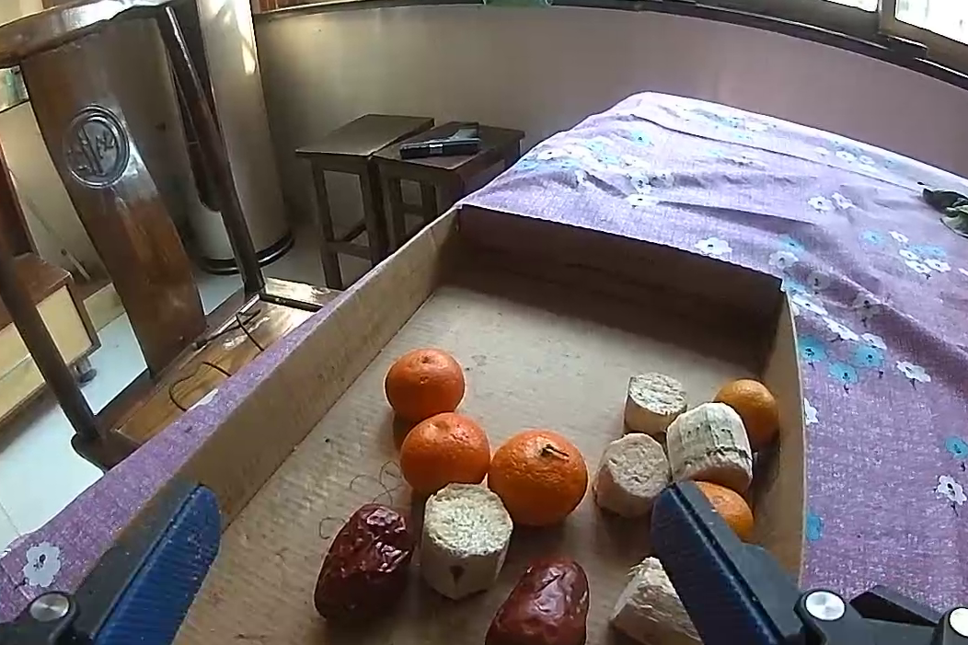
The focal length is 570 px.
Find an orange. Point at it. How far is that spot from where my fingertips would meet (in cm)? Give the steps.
Where the fingertips would meet: at (437, 473), depth ≈ 13.1 cm
Orange: at (538, 471), depth ≈ 18.8 cm
Forward = object depth - fingertip depth = 18.8 - 13.1 = 5.7 cm
Right of the fingertips ≈ 3.5 cm
Down from the fingertips ≈ 1.5 cm
Straight-line distance = √(forward² + right² + down²) = √(5.7² + 3.5² + 1.5²) = 6.9 cm
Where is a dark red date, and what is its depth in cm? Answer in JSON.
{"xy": [364, 571], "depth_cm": 16.4}
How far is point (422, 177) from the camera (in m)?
1.36
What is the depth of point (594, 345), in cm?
28.8
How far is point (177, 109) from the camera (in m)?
1.59
